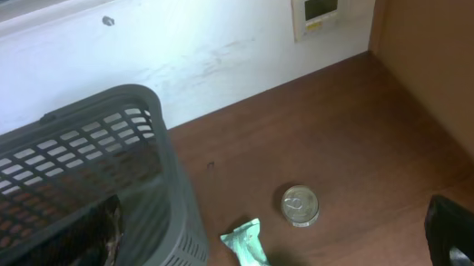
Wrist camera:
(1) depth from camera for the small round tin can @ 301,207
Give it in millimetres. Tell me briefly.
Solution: Around 578 millimeters.
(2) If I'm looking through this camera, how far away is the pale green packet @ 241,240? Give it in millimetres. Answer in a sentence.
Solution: The depth is 535 millimeters.
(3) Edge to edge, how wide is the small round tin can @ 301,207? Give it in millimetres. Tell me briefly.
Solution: Just about 73 millimeters.
